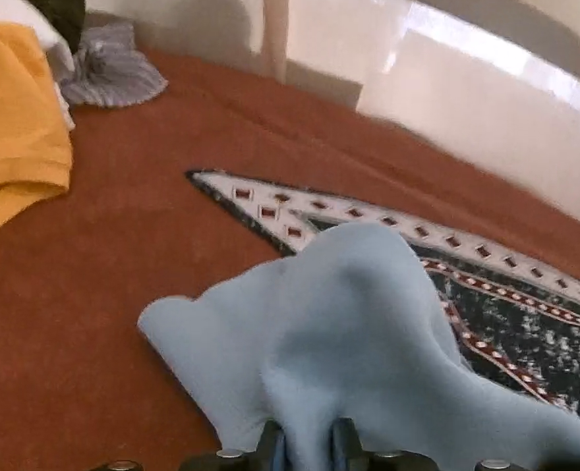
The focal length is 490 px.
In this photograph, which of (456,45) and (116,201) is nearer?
(116,201)

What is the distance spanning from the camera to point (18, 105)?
0.781ft

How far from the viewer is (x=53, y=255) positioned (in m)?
0.235

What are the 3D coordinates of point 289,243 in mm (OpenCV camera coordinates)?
(0, 4, 276)

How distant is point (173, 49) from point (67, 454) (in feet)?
1.236

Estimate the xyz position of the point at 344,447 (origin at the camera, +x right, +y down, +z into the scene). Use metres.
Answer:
(0.012, 0.047, 0.104)

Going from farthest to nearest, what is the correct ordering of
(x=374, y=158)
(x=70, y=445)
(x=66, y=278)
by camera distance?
(x=374, y=158), (x=66, y=278), (x=70, y=445)

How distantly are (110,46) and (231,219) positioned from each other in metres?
0.182

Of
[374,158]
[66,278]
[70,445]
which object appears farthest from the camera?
[374,158]

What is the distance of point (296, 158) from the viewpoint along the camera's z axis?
1.137 ft

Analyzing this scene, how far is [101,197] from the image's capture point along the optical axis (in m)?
0.274

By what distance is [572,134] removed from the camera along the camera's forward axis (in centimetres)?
42.1

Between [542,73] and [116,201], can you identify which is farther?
[542,73]

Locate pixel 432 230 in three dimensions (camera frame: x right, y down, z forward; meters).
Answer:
(0.094, -0.005, 0.320)

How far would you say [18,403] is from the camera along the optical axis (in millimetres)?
175

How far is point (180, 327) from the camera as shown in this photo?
0.646 feet

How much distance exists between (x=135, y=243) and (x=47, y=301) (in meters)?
0.058

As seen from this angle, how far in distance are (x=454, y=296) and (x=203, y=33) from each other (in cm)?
32.1

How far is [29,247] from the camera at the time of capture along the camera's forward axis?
235 millimetres

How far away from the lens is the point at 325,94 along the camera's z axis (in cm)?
46.0

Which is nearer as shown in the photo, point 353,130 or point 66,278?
point 66,278

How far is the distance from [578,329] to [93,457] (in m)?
0.295

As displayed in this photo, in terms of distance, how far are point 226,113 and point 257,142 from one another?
42mm
